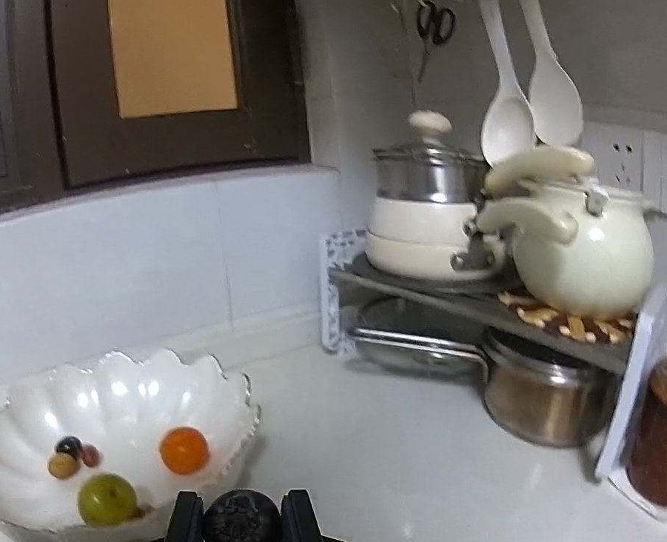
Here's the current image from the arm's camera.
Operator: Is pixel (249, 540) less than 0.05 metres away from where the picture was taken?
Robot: No
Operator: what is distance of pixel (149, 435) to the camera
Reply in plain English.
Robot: Pixel (149, 435) appears at a camera distance of 0.417 metres.
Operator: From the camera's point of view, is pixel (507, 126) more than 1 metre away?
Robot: No
